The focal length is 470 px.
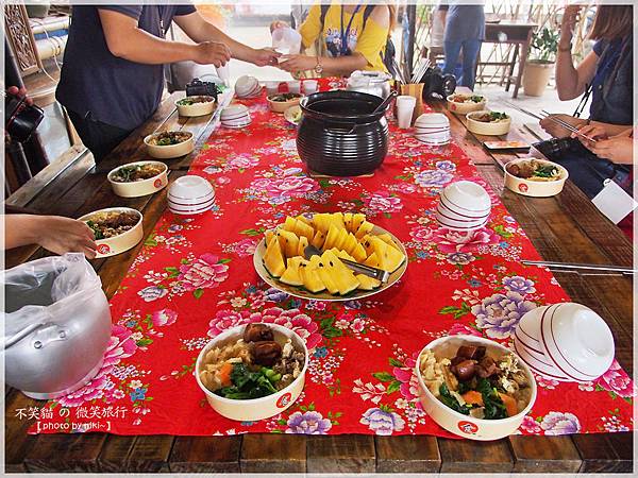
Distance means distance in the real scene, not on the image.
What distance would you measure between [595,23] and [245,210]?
1.87 metres

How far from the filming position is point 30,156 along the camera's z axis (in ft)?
10.5

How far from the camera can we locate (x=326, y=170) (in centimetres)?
154

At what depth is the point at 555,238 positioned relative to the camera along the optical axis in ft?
4.19

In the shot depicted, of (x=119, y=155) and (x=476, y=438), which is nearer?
(x=476, y=438)

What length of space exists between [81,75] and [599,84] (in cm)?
230

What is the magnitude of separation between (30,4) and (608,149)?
3762mm

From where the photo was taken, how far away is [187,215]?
1.41 metres

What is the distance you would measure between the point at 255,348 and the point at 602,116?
2.06 m

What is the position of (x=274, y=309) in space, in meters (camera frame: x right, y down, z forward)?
(-0.10, 0.15, 1.03)

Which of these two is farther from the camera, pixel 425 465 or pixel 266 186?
pixel 266 186

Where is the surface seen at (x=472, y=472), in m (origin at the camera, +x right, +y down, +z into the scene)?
(0.24, 0.36, 0.73)

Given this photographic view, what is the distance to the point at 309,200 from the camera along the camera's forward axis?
152 cm

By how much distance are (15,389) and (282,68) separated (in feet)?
7.26

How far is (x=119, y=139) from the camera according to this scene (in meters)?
2.12

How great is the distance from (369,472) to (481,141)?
5.08ft

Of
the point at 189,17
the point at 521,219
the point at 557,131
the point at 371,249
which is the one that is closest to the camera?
the point at 371,249

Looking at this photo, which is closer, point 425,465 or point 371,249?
point 425,465

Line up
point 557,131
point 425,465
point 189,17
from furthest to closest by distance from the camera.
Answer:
1. point 189,17
2. point 557,131
3. point 425,465

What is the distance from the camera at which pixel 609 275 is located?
112 centimetres

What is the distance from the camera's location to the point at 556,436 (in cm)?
75

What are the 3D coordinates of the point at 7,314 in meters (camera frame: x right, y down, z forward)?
(-0.46, 0.11, 0.70)

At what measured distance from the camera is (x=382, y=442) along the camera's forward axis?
2.43ft
